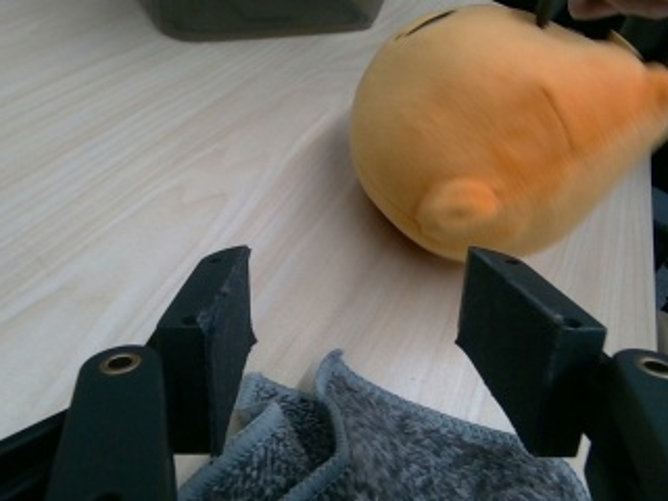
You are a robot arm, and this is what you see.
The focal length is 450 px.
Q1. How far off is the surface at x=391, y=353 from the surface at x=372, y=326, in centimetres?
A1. My estimate is 1.5 centimetres.

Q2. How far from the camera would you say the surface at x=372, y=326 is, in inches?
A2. Depth: 8.2 inches.

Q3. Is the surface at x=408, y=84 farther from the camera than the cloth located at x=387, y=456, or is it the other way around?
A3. That would be the surface at x=408, y=84.

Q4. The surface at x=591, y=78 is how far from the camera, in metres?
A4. Looks like 0.177 metres.

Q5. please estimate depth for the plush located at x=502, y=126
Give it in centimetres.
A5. Somewhere near 18.0 centimetres.

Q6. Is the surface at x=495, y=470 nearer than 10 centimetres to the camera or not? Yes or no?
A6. no

